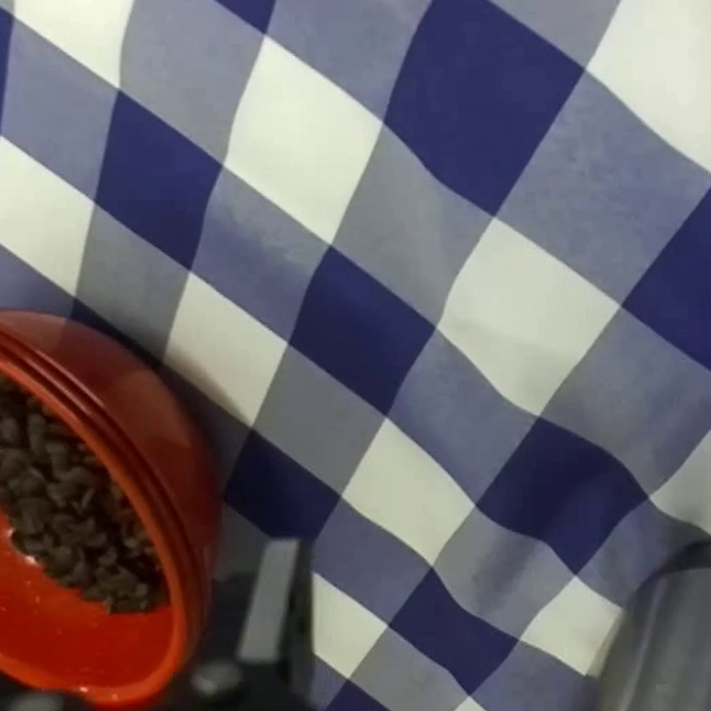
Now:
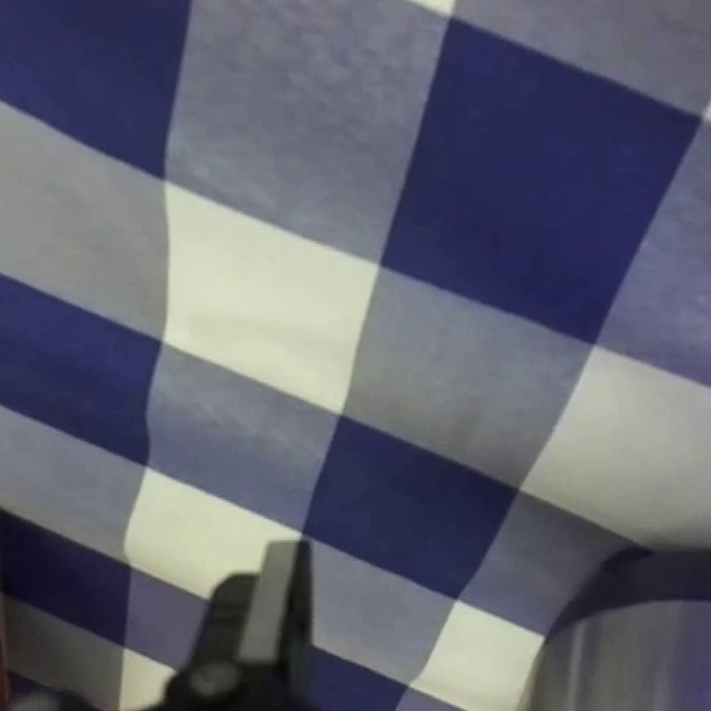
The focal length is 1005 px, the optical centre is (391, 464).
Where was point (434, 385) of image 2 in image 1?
[624, 402]
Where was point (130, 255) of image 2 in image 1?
[440, 264]
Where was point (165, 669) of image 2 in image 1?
[324, 579]
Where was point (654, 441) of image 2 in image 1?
out of view
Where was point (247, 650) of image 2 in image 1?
on the gripper
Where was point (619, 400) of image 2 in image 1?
out of view
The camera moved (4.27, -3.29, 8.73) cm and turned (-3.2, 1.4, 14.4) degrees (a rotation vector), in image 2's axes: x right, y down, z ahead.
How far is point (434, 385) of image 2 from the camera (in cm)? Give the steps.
In image 1: (624, 402)
Lens distortion: small
Corrected for the turn = (624, 402) rotated by (3.2, -1.4, -14.4) degrees = (570, 293)
Parallax in x = 570 - 434 = 136 px
Pixels from centre = 570 - 391 = 179 px
Depth = (focal length × move right - pixels from centre × move ahead) / parallax = (1005 × 4.27 - 179 × 8.73) / 136 = (4291.35 - 1562.67) / 136 = 2728.68 / 136 = 20.1 cm
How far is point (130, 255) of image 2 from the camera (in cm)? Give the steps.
In image 1: (440, 264)
Lens distortion: small
Corrected for the turn = (440, 264) rotated by (3.2, -1.4, -14.4) degrees = (357, 203)
Parallax in x = 357 - 130 = 227 px
Pixels from centre = 357 - 391 = -34 px
Depth = (focal length × move right - pixels from centre × move ahead) / parallax = (1005 × 4.27 - (-34) × 8.73) / 227 = (4291.35 - (-296.82)) / 227 = 4588.17 / 227 = 20.2 cm
